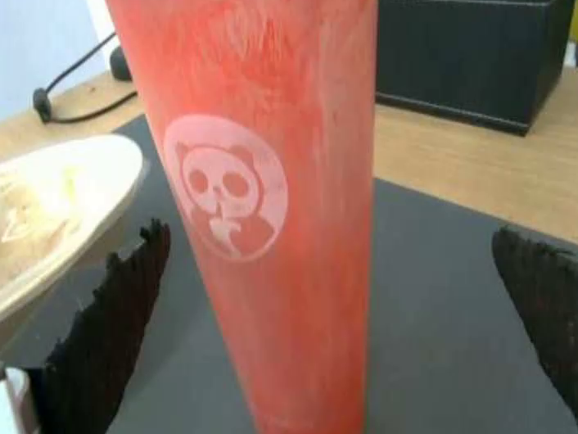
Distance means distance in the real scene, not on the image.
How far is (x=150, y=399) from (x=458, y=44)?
0.35m

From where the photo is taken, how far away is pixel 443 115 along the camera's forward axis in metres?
0.42

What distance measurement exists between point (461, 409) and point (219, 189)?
0.17 meters

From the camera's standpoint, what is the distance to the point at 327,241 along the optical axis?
0.12m

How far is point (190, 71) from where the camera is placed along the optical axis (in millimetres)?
95

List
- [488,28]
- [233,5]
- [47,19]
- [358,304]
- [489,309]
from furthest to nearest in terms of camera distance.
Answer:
[47,19]
[488,28]
[489,309]
[358,304]
[233,5]

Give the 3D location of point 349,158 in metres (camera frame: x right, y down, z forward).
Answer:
(0.018, -0.013, 0.117)

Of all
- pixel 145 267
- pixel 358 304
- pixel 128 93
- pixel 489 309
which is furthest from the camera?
pixel 128 93

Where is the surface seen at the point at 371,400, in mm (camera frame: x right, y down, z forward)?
(46, 77, 219)

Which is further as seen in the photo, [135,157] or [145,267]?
[135,157]

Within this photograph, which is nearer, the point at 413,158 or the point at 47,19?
the point at 413,158

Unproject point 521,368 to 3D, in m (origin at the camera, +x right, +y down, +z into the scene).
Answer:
(0.131, 0.064, 0.216)

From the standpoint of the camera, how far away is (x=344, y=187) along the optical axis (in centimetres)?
12.0

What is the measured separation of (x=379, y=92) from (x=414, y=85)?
0.137 feet

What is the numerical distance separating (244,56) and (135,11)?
2.7cm

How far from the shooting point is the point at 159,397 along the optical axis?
0.799ft

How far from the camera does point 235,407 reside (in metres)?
0.23

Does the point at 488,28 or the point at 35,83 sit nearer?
the point at 488,28

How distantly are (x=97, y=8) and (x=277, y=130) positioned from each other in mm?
1089

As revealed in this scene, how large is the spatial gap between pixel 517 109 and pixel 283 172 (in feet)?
1.14

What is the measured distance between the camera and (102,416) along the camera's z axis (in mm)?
89

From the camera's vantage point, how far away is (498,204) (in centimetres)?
31.4

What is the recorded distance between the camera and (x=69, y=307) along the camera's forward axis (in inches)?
3.41
